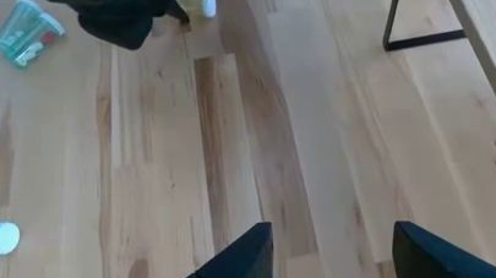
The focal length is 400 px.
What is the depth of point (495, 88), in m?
0.239
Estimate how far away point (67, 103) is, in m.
0.406
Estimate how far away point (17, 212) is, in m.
0.358
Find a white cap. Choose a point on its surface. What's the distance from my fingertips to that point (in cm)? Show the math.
Where the fingertips would meet: at (340, 237), depth ≈ 10.9 cm
White cap: at (4, 235), depth ≈ 33.3 cm
Forward = object depth − fingertip depth = 33.3 − 10.9 = 22.4 cm
Right of the fingertips ≈ -26.3 cm
Down from the fingertips ≈ 3.7 cm
Distance = √(forward² + right² + down²) = √(22.4² + (-26.3)² + 3.7²) = 34.7 cm
